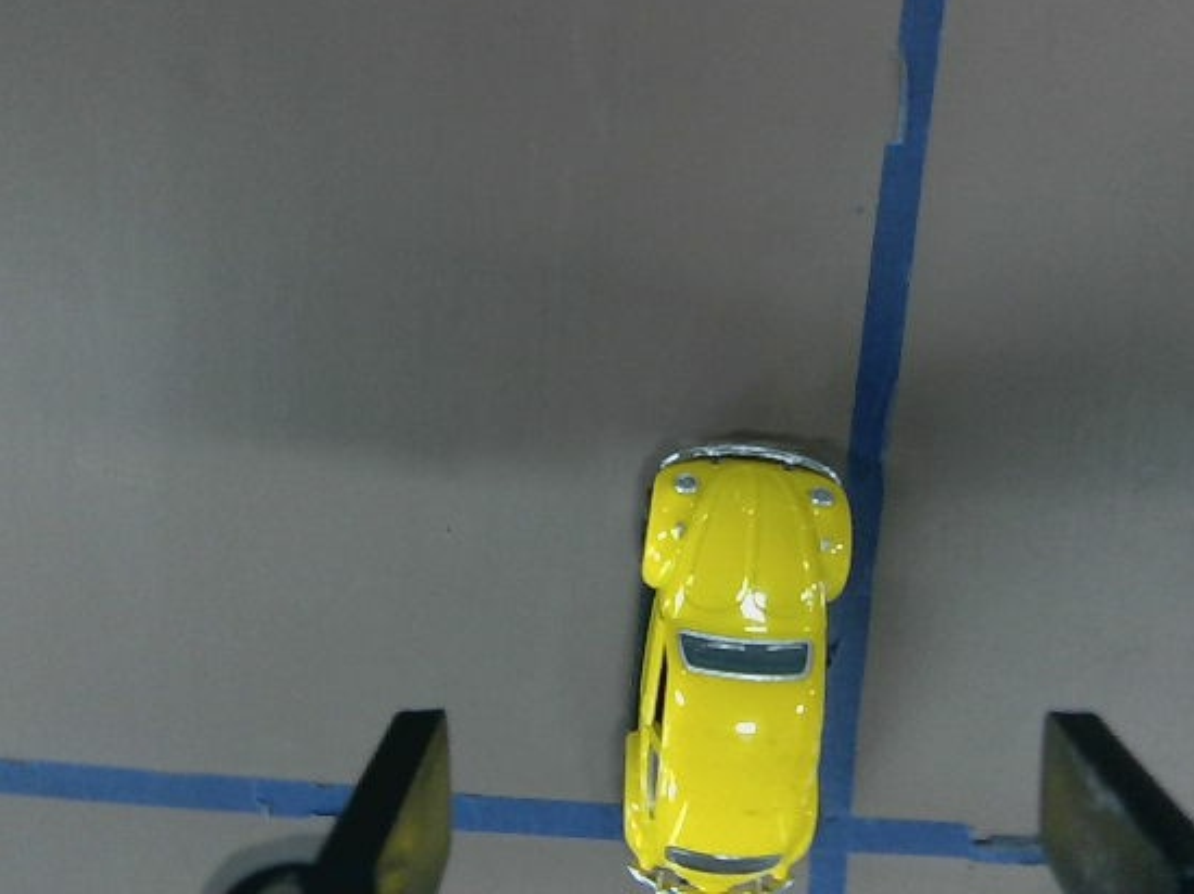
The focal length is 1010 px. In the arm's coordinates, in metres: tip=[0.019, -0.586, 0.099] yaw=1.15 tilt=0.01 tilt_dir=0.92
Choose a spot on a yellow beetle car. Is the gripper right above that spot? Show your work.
Yellow beetle car: at (750, 526)
Where the gripper would land: (717, 610)
Gap right in the image ≈ 0.008 m
Gap up in the image ≈ 0.017 m
Image right, in the arm's axes = (cos(yaw), sin(yaw)) = (cos(1.15), sin(1.15)) = (0.408, 0.913)
Image up, in the arm's axes = (-sin(yaw), cos(yaw)) = (-0.913, 0.408)
Move = gap right × image right + gap up × image up = 0.008 × (0.408, 0.913) + 0.017 × (-0.913, 0.408) = (-0.012, 0.014) m
New position = tip + move = (0.019, -0.586) + (-0.012, 0.014) = (0.007, -0.572) m
Length of the move = √((-0.012)² + 0.014²) = 0.018 m
Lined up (within 0.02 m)? 0.018 < 0.02, so yes
